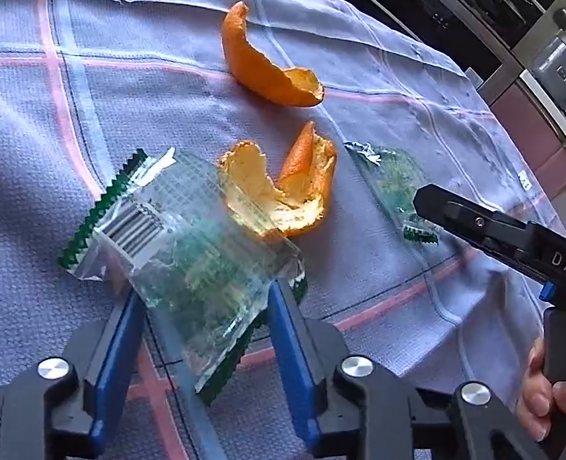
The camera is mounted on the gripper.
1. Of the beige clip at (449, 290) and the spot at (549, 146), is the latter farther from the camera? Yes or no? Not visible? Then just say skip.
skip
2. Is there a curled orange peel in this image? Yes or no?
Yes
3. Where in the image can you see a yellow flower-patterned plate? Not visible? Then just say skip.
skip
